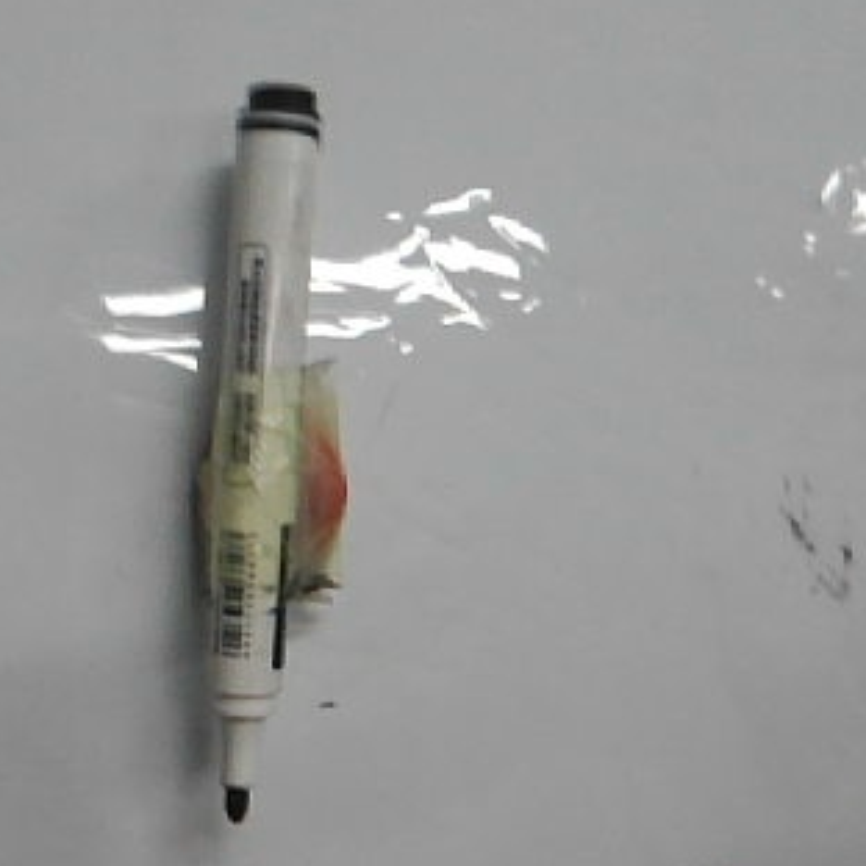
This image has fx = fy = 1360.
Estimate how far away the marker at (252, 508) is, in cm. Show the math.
Real size ~ 13.4 cm
Edge pixels: (234, 820), (277, 83)
Apparent size = sqrt((277 - 234)**2 + (820 - 83)**2) = 738 px
Depth = focal length * real size / apparent size = 1360 * 13.4 / 738 = 24.7 cm
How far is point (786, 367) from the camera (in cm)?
29.7
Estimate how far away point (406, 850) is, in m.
0.30
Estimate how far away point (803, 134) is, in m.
0.29
